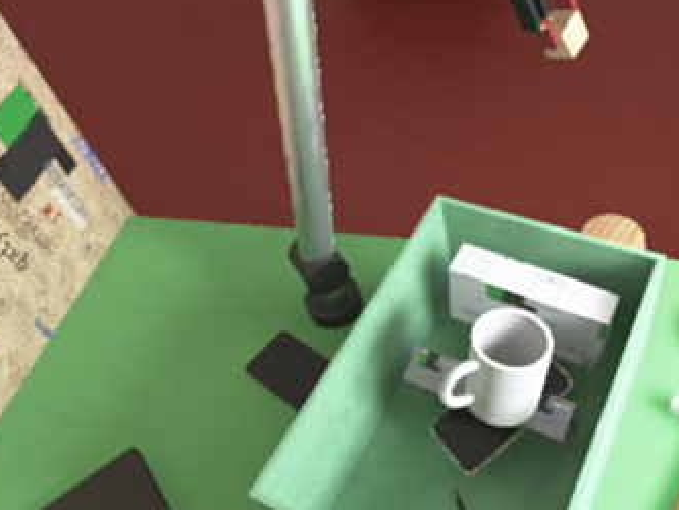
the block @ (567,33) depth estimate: 77.2cm
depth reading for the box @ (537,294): 68.9cm
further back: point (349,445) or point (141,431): point (141,431)
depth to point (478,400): 64.1cm
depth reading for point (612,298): 67.1cm
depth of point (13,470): 88.4cm
